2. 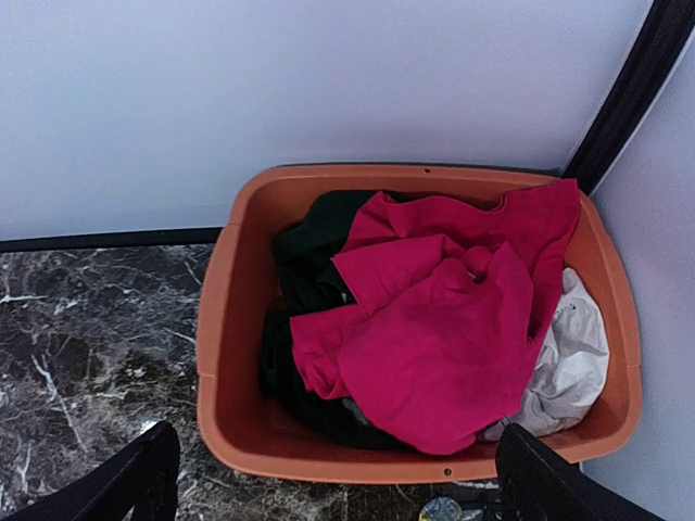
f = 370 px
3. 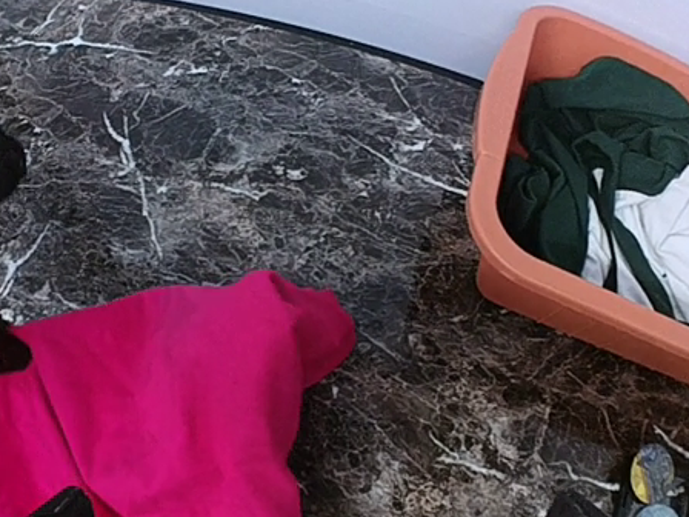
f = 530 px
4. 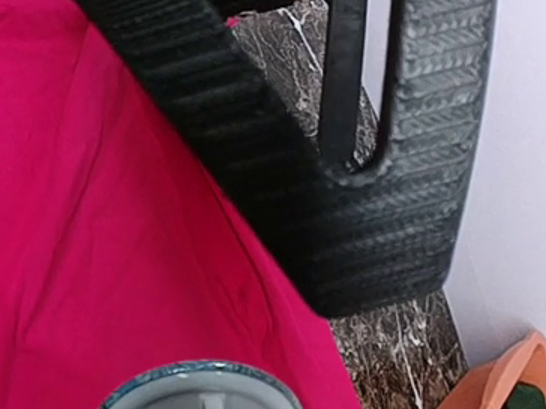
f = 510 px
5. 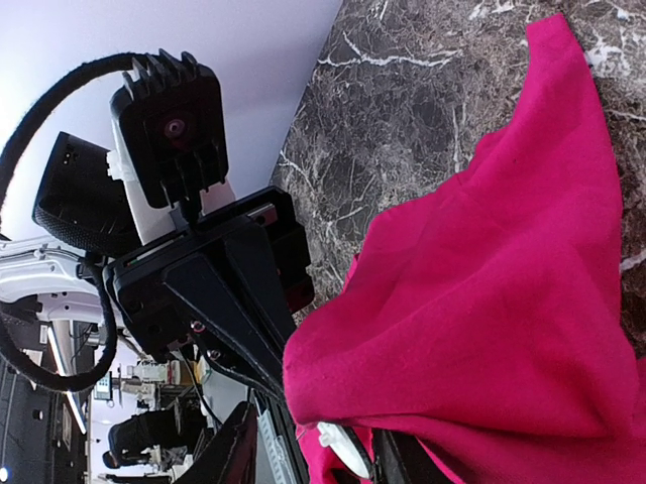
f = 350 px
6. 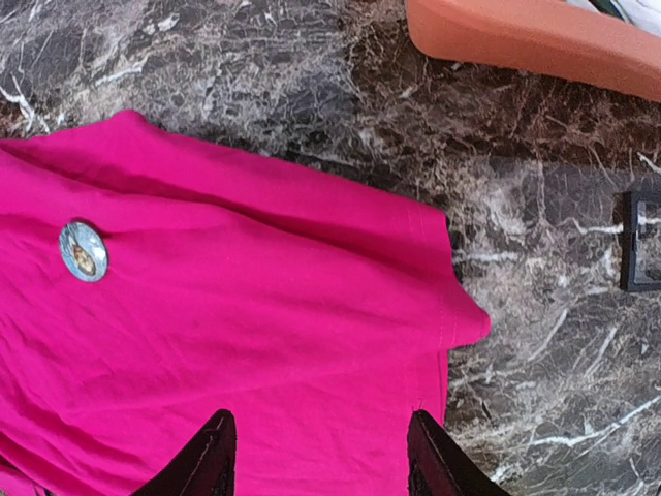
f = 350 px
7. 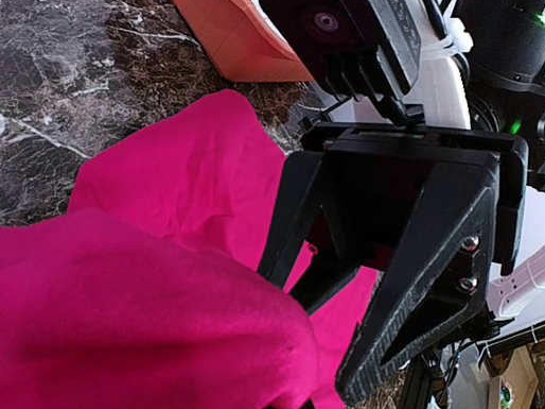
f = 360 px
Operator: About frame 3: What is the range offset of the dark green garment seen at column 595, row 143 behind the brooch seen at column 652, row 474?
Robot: ~8 cm
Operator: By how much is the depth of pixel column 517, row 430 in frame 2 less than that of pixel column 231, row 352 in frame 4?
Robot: 28 cm
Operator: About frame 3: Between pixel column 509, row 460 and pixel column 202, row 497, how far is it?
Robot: ~20 cm
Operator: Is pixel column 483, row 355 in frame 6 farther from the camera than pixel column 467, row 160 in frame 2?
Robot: no
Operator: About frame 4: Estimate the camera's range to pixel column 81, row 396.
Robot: ~28 cm
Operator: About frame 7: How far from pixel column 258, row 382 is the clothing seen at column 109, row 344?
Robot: ~6 cm
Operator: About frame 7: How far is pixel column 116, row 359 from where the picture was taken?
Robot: ~11 cm
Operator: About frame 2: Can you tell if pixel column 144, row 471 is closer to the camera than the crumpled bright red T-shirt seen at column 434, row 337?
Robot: yes
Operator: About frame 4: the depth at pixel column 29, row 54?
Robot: ~31 cm
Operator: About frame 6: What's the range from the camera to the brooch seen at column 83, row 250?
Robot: ~20 cm
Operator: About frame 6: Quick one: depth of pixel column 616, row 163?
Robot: ~18 cm
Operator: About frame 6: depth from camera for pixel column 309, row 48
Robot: ~19 cm
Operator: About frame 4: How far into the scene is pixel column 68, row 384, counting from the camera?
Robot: ~27 cm
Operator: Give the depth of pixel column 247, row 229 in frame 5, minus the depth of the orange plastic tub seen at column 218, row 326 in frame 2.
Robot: -14 cm
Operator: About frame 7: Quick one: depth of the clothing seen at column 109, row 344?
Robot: ~12 cm
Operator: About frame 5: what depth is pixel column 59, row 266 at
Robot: ~25 cm
